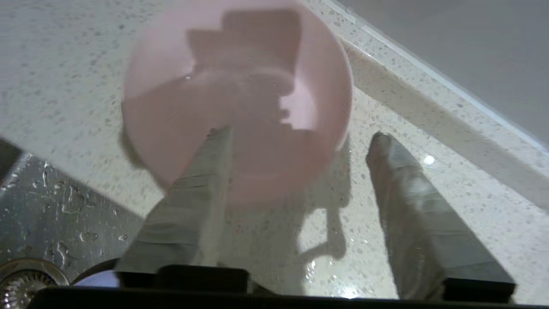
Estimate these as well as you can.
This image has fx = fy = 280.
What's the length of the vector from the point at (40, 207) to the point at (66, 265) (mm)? ~91 mm
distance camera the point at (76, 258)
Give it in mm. ~386 mm
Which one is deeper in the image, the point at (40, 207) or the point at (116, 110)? the point at (40, 207)
